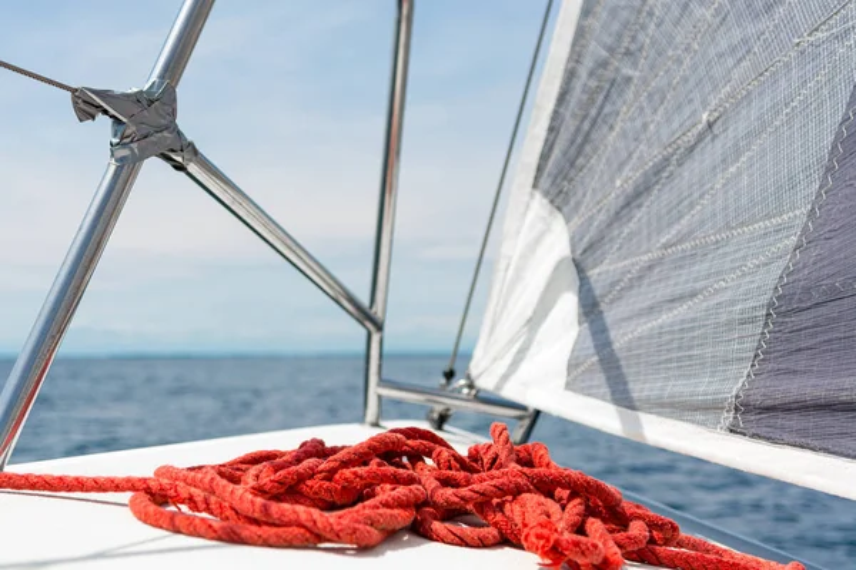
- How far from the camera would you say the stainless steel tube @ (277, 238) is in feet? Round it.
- 6 ft
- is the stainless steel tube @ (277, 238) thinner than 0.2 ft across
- yes
